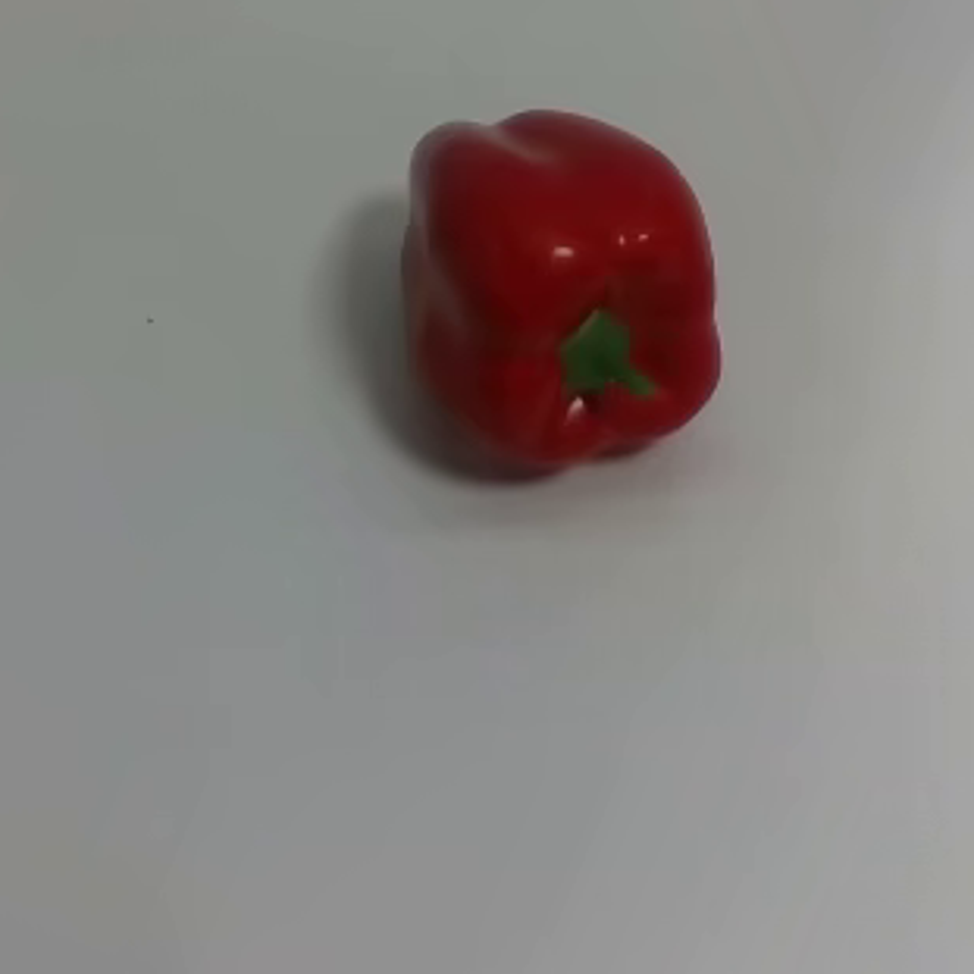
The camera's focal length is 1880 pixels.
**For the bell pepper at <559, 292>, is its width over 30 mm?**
yep

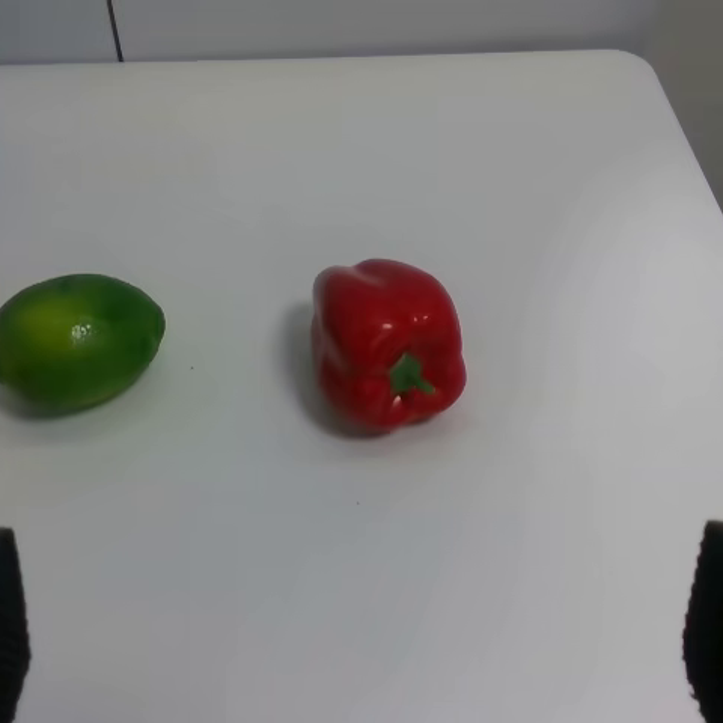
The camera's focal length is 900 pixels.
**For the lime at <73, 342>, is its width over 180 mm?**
nope

